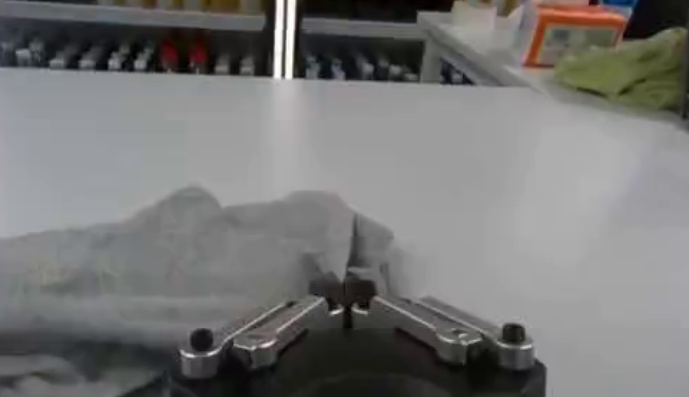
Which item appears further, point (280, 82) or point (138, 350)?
point (280, 82)

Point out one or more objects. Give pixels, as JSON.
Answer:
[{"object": "cloth", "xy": [347, 274]}]

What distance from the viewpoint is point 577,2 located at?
81.1 cm

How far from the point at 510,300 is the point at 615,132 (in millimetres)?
371

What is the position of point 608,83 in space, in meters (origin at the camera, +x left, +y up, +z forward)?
(-0.367, 0.160, 0.664)

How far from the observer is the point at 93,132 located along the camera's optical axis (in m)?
0.414

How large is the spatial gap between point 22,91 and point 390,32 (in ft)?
3.368

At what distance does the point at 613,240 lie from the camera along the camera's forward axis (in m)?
0.352

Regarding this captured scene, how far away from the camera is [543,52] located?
78.2 centimetres

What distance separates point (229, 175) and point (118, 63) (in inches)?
43.13

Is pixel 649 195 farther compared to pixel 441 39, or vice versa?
pixel 441 39

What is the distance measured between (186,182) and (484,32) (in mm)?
860

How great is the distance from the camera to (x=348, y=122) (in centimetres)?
49.1

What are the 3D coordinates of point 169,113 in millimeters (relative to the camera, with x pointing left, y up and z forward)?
(175, 84, 466)

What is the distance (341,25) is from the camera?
127.0 centimetres

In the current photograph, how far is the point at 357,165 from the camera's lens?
1.351 ft

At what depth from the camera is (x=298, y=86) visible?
22.60 inches

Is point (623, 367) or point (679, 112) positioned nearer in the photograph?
point (623, 367)
